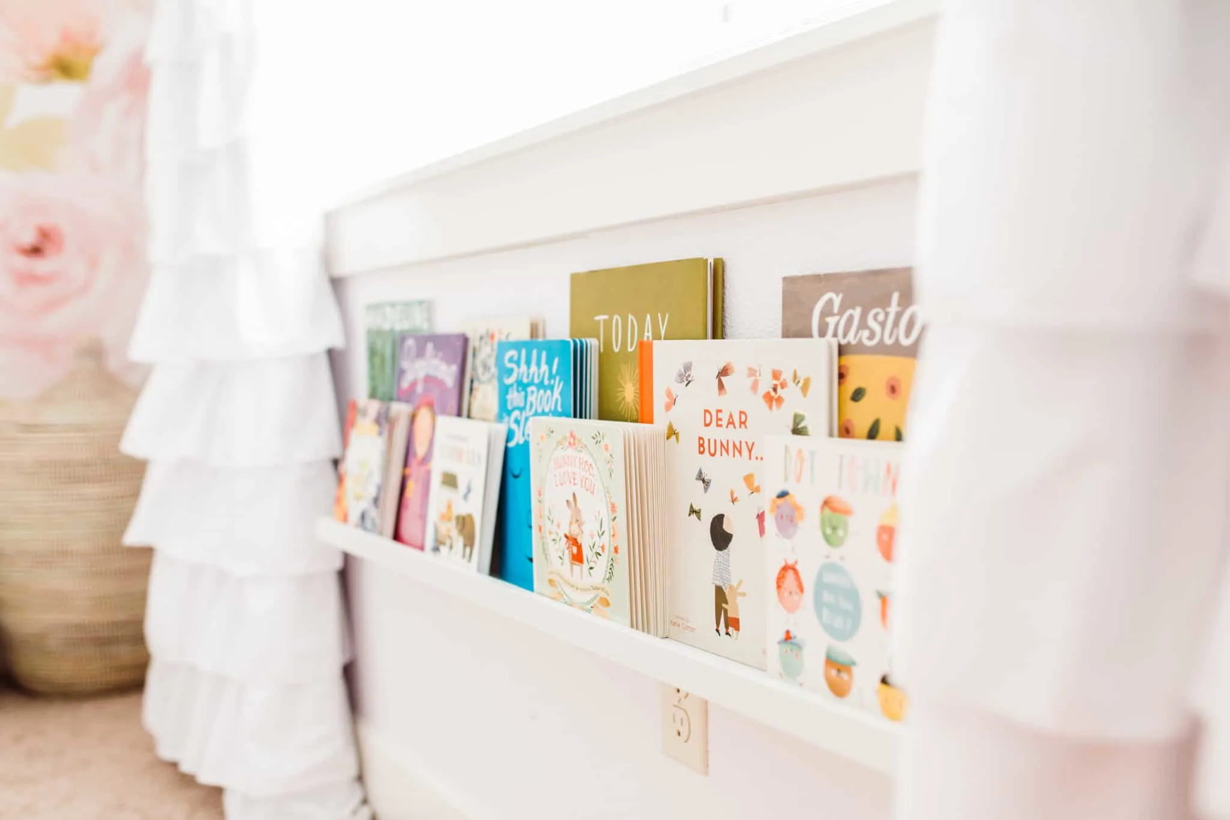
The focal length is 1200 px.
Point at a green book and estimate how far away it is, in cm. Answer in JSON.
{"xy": [642, 320], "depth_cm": 111.1}
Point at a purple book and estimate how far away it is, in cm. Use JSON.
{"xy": [427, 402], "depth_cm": 141.7}
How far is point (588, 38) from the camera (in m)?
1.284
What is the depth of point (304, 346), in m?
1.583
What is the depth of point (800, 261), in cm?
98.8
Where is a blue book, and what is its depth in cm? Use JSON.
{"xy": [521, 403], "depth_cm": 124.2}
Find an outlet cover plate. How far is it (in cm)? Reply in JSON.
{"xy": [685, 728], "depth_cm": 110.6}
